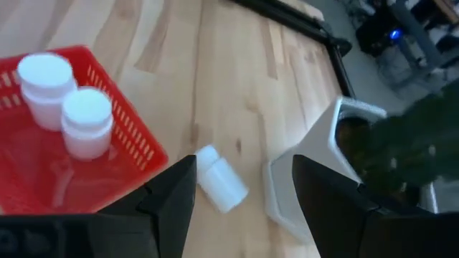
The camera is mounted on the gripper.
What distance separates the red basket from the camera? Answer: I'd say 0.212 m.
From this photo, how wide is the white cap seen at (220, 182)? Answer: Around 0.040 m, I'd say.
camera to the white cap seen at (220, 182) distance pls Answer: Roughly 0.250 m from the viewpoint.
